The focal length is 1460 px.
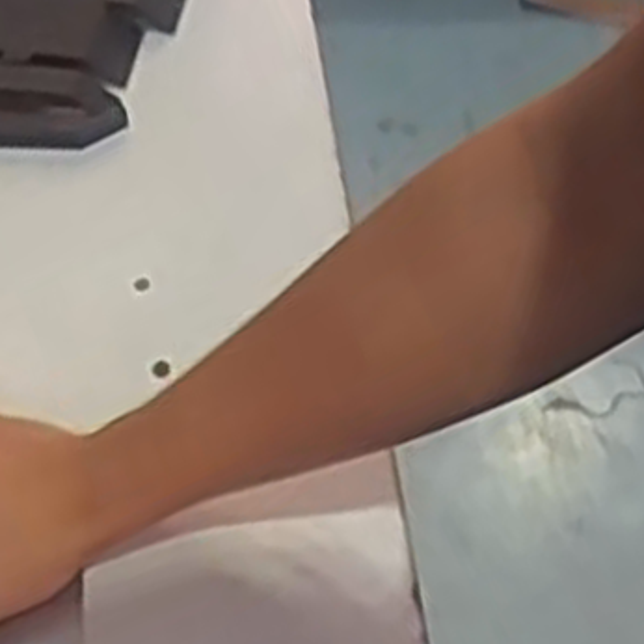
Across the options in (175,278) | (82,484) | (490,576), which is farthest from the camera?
(490,576)

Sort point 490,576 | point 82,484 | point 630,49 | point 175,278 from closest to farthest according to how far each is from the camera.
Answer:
point 630,49, point 82,484, point 175,278, point 490,576

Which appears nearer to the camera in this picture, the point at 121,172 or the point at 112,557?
the point at 112,557

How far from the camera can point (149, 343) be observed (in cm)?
73.1

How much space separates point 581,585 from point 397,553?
3.625 feet

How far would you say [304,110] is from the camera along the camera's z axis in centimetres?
81.2

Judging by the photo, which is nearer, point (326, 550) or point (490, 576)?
point (326, 550)

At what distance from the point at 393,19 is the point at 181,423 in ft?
5.603

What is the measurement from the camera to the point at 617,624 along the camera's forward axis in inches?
66.85

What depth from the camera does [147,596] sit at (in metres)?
0.641

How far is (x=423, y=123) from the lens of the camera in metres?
2.122

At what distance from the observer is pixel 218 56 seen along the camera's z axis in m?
0.847

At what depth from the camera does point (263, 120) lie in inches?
31.84

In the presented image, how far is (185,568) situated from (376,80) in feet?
5.215

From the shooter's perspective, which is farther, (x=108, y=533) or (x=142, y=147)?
(x=142, y=147)

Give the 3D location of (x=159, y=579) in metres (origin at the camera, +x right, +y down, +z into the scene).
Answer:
(-0.072, 0.113, 0.646)

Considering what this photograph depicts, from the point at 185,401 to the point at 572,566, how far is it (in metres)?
1.177

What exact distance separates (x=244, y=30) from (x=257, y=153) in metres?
0.103

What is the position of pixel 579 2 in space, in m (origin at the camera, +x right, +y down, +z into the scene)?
(0.384, -0.477, 2.205)

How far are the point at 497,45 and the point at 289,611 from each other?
1.658 m

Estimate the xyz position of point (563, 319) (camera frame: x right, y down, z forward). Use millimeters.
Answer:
(83, -1, 516)

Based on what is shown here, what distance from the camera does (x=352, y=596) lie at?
25.07 inches

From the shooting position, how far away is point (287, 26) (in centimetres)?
85.6
